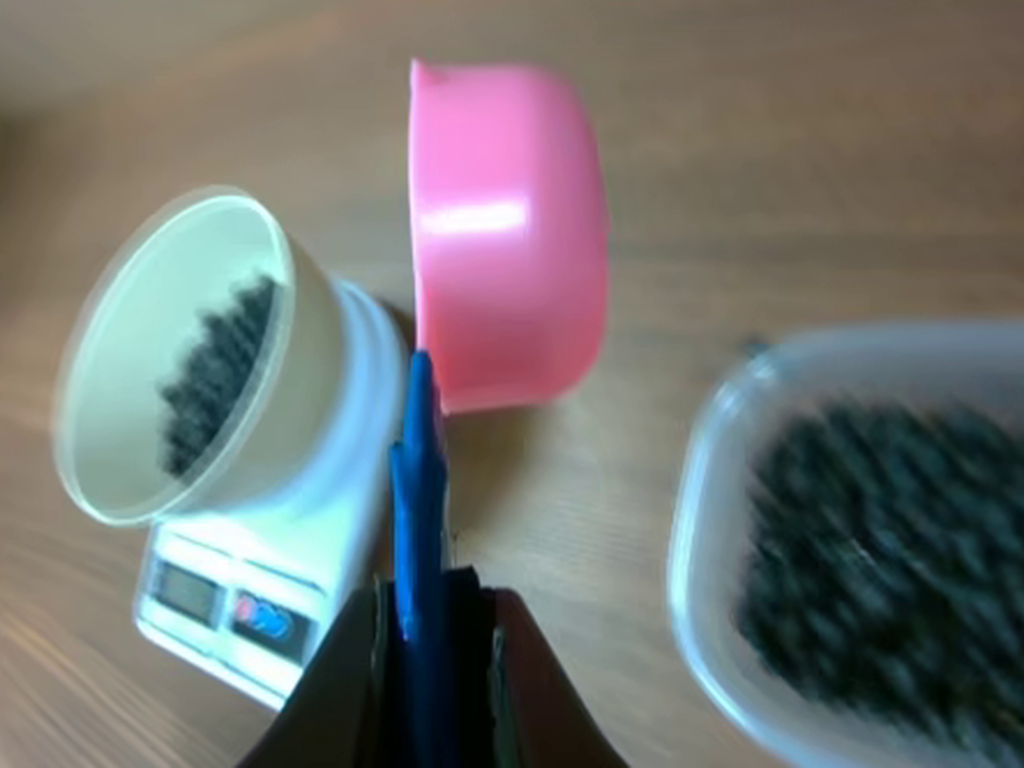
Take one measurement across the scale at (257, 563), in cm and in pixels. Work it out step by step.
Real span ~ 21.0 cm
Opposite edges: (189, 661), (396, 330)
Span in pixels = sqrt((396 - 189)**2 + (661 - 330)**2) = 390 px
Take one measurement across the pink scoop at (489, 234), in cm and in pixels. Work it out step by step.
Real span ~ 3.4 cm
Opposite edges: (414, 238), (605, 229)
Span in pixels = sqrt((605 - 414)**2 + (238 - 229)**2) = 191 px
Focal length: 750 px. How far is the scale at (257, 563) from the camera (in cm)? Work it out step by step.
Depth = focal length * real span / span in pixels = 750 * 21.0 / 390 = 40.4 cm
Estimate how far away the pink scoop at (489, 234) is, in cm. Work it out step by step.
Depth = focal length * real span / span in pixels = 750 * 3.4 / 191 = 13.4 cm
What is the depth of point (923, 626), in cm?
20.6
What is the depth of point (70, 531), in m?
0.544
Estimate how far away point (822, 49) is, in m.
0.324
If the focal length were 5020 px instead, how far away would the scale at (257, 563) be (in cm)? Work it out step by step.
Depth = focal length * real span / span in pixels = 5020 * 21.0 / 390 = 270.3 cm
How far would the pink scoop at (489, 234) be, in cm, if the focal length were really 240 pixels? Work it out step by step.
Depth = focal length * real span / span in pixels = 240 * 3.4 / 191 = 4.3 cm
